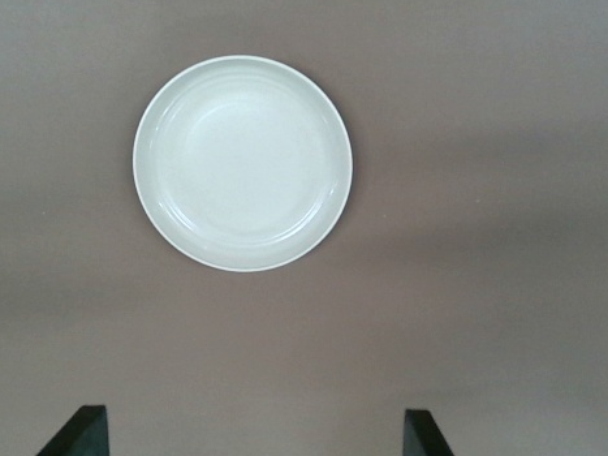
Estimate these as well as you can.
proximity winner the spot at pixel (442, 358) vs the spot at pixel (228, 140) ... the spot at pixel (228, 140)
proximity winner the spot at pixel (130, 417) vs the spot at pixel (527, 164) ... the spot at pixel (527, 164)
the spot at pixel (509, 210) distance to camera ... 50.2 cm
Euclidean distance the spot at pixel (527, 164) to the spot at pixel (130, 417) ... 50.3 cm
